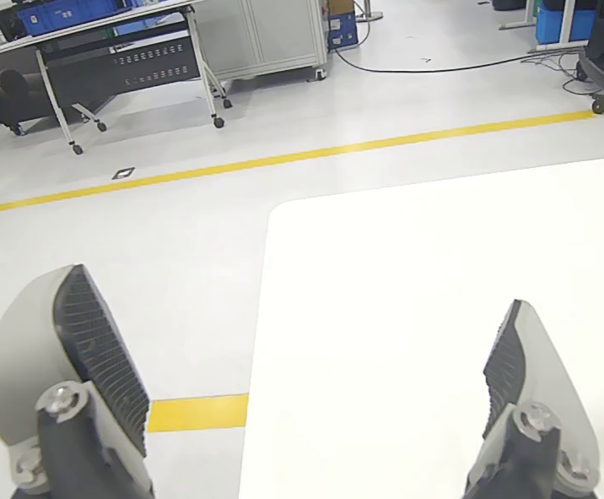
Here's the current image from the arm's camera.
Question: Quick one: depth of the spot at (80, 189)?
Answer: 2.41 meters

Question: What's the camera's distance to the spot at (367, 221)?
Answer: 0.47 meters

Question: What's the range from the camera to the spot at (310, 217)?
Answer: 0.49 meters

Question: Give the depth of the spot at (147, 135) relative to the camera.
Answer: 2.85 meters

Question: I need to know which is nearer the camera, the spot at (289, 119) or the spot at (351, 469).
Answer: the spot at (351, 469)

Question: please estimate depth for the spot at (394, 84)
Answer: 2.73 meters

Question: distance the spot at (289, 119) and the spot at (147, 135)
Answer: 1.02 meters

